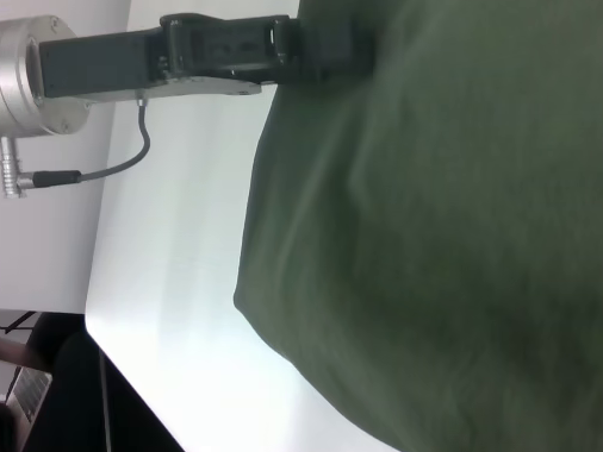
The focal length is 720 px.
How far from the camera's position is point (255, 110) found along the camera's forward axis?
514mm

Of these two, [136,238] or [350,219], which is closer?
[350,219]

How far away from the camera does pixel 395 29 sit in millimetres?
342

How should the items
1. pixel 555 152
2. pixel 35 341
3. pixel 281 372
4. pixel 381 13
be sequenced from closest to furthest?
1. pixel 555 152
2. pixel 381 13
3. pixel 281 372
4. pixel 35 341

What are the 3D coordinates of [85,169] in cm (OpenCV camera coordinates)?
(-27.3, -7.1, 91.9)

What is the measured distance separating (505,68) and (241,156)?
278mm

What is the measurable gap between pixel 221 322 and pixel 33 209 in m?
0.48

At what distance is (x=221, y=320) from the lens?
1.700 ft

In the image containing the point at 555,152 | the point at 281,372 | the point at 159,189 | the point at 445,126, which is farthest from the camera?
the point at 159,189

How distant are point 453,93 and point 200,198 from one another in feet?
1.05

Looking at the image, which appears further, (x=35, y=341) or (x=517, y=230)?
(x=35, y=341)

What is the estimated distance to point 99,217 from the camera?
3.024 ft

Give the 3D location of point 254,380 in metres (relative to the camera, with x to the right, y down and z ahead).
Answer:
(-0.030, 0.099, 0.462)

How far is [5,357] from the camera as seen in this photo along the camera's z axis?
185.3 centimetres

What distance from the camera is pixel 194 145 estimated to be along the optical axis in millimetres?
607

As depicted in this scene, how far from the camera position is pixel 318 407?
39.6cm

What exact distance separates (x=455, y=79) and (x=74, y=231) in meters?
0.72

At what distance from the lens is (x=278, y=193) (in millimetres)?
402

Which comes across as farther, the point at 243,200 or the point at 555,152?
the point at 243,200

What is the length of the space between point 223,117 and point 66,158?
0.42 meters

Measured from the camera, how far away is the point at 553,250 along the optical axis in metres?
0.25

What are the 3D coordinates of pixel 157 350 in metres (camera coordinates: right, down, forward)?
(-0.123, 0.107, 0.618)

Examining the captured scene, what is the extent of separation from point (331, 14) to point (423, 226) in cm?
15.5
